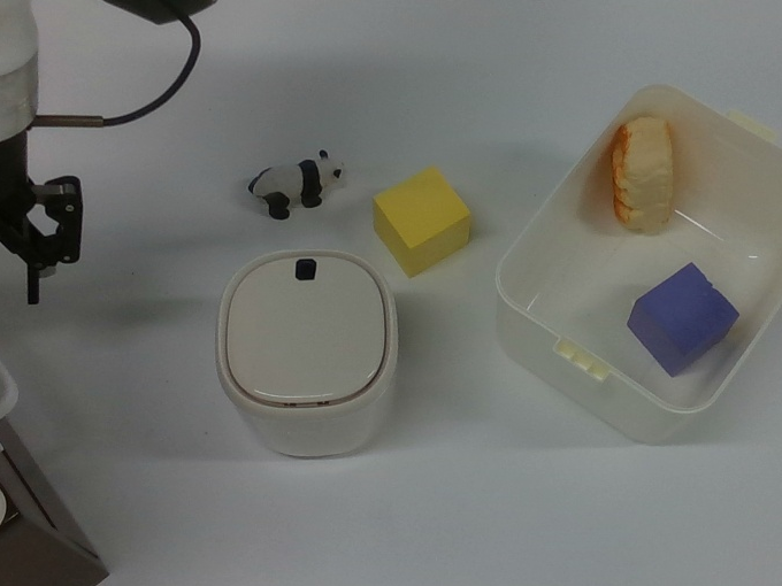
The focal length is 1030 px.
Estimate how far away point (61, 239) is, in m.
0.697
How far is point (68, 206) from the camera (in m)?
0.676
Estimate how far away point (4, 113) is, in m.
0.578
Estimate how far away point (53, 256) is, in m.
0.714
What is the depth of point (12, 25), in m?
0.549
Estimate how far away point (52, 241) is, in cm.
71.3
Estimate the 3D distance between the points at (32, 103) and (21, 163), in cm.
4.8
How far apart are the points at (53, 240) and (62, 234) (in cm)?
2.5
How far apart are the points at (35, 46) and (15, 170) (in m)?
0.088
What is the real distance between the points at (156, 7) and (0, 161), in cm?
13.2
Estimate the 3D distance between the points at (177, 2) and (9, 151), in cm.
13.5
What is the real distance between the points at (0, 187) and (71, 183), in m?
0.066
